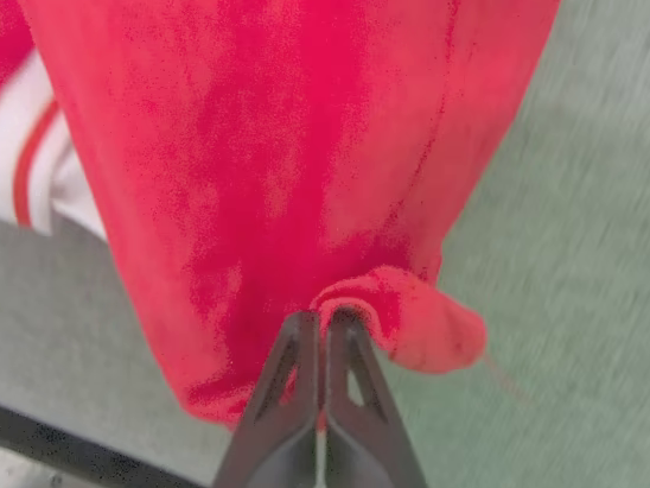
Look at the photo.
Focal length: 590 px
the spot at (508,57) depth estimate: 11.9 cm
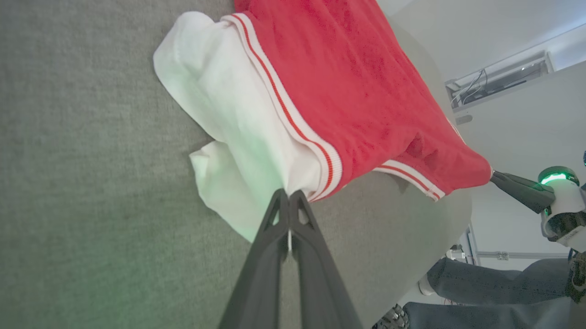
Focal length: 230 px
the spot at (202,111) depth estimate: 12.9 cm
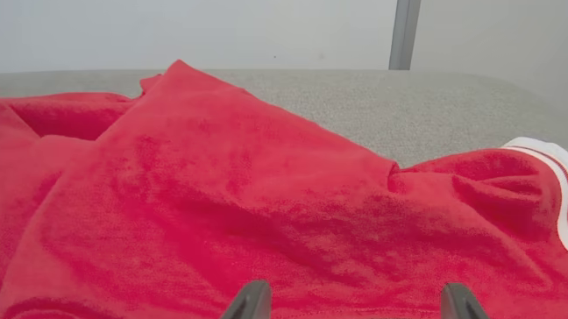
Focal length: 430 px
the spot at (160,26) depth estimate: 60.4 cm
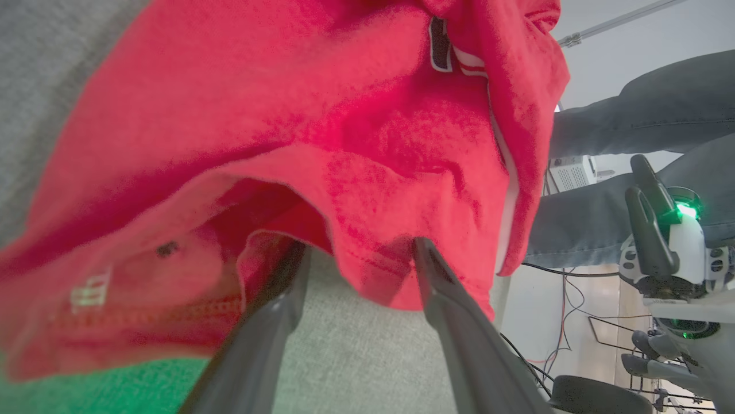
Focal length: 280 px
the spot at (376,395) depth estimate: 11.8 cm
